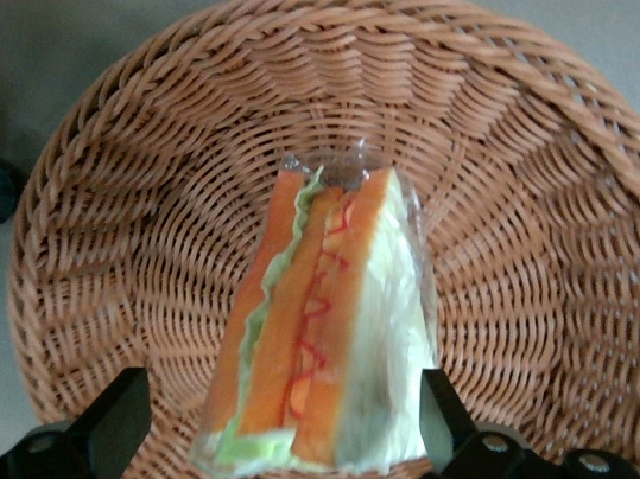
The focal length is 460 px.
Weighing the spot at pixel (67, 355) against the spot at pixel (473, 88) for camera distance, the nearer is the spot at pixel (473, 88).
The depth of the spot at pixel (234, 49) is 6.7 in.
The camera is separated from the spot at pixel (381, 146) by 8.1 in.
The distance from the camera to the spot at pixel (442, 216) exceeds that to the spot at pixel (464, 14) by 2.2 in.
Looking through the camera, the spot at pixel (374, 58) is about 6.8 in away.
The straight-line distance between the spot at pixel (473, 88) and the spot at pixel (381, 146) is 1.9 in.
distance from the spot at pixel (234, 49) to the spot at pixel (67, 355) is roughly 6.6 in
